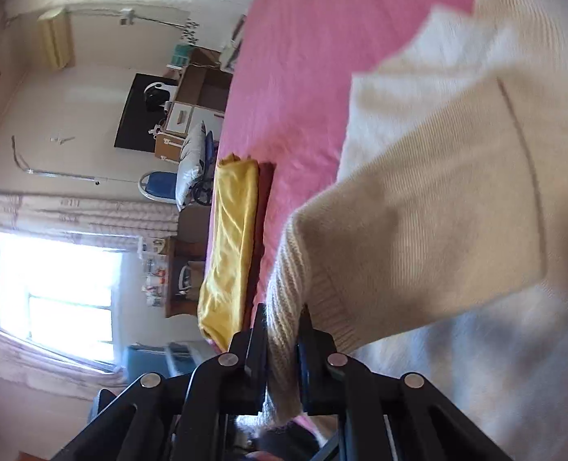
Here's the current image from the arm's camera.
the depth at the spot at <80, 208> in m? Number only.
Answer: 1.38
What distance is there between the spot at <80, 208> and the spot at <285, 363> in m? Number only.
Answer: 1.97
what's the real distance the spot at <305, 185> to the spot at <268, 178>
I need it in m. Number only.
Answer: 0.11
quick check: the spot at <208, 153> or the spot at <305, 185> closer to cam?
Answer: spot at <305, 185>
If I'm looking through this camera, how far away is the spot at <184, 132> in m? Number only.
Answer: 1.60
